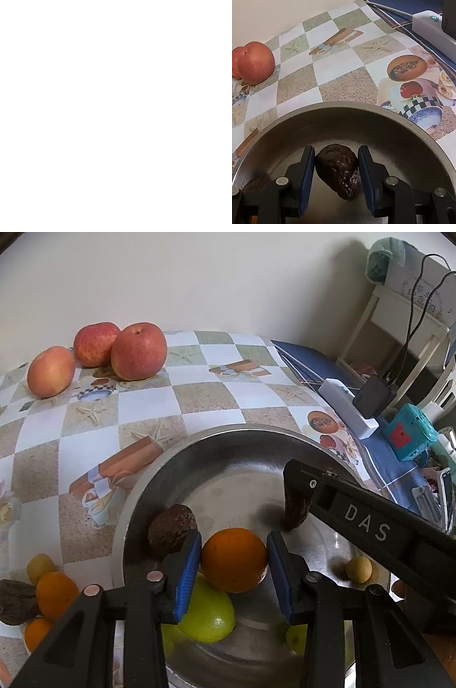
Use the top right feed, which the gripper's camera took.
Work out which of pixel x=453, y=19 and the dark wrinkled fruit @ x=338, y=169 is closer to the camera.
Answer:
the dark wrinkled fruit @ x=338, y=169
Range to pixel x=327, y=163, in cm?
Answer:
around 11.7 centimetres
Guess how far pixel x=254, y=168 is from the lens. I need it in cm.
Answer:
around 16.4 centimetres
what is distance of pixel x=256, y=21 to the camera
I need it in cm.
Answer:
around 32.0 centimetres
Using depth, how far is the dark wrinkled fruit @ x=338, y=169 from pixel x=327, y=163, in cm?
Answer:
around 0.9 centimetres
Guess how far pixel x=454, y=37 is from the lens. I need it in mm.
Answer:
around 163 millimetres
